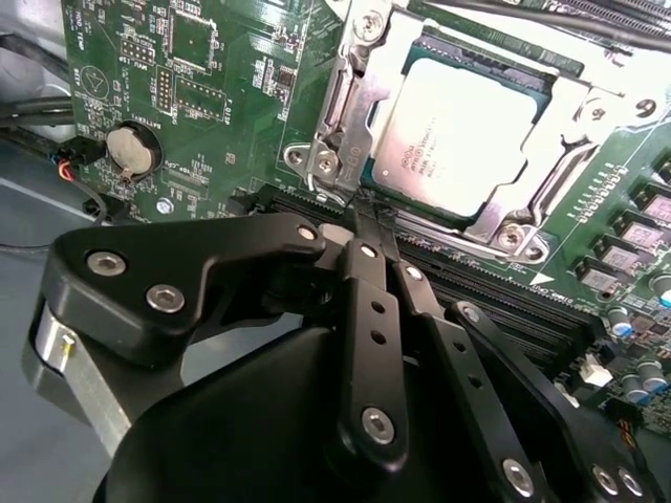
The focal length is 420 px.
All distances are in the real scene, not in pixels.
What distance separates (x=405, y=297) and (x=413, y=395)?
1.30 inches

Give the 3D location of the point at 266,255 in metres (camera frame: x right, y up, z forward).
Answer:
(-0.015, -0.001, 0.096)

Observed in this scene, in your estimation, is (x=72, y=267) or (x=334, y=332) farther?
(x=334, y=332)

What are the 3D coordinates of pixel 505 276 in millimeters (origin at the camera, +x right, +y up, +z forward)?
(66, -10, 160)

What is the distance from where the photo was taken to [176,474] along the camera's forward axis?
51 millimetres

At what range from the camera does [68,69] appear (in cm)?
17.6

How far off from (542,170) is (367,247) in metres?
0.061

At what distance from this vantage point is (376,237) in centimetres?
13.4

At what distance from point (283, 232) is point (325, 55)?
0.064m

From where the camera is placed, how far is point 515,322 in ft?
0.544

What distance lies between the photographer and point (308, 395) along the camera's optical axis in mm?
71

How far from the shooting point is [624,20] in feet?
0.348

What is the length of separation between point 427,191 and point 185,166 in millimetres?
99

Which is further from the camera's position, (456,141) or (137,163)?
(137,163)

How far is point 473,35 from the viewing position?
116 millimetres

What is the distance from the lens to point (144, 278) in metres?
0.072

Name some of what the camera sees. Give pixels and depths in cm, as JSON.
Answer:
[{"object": "cpu cover", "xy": [555, 105], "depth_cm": 11.6}, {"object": "coin battery", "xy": [133, 150], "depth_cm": 16.6}]
